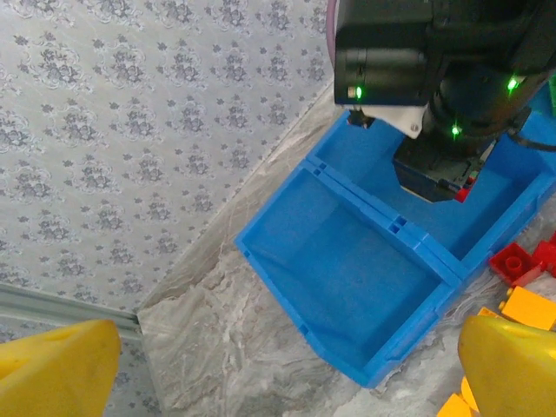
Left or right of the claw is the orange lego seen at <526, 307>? Right, I think.
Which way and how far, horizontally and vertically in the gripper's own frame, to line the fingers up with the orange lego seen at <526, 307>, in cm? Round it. Go 23 cm right and 16 cm down.
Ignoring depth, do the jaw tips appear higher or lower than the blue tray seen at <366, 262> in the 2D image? The jaw tips are lower in the 2D image.
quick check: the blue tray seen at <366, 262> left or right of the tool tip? Going by the photo, right.
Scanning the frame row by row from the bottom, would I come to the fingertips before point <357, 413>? No.
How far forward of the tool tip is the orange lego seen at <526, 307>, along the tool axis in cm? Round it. About 19 cm along the axis.
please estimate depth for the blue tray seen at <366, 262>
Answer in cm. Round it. 47 cm.
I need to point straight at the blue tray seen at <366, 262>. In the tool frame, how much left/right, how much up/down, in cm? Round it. Shift 11 cm right and 20 cm down.
